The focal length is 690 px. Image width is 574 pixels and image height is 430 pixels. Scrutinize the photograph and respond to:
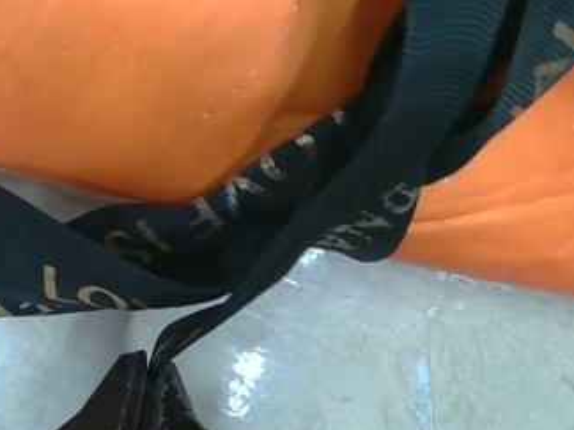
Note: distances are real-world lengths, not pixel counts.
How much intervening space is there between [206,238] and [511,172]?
0.06 metres

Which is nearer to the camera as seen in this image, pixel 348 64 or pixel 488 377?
pixel 348 64

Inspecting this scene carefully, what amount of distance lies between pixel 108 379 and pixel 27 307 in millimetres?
23

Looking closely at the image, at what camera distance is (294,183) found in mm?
120

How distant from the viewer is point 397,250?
14.4cm

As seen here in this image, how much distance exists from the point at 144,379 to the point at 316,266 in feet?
0.21

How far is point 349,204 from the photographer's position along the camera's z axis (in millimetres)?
118

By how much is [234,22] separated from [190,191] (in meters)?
0.03

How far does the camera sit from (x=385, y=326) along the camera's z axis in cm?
18.7

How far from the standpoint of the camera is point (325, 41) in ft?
0.38

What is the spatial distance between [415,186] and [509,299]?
8.8 cm

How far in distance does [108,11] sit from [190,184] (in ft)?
0.11

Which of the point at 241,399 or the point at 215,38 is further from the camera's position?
the point at 241,399

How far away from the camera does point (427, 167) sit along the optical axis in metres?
0.12

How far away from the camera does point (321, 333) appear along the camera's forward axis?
0.18 metres

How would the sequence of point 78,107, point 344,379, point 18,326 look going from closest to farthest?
point 78,107
point 18,326
point 344,379

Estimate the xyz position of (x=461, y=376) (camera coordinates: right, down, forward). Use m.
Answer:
(0.047, 0.044, 0.193)

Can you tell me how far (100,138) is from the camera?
113 millimetres

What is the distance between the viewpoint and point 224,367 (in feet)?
0.58

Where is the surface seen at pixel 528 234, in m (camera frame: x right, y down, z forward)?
(0.047, 0.004, 0.144)

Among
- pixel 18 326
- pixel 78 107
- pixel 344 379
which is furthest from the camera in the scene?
pixel 344 379

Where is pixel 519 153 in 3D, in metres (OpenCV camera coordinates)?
(0.043, -0.011, 0.136)

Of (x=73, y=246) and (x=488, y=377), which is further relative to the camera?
(x=488, y=377)
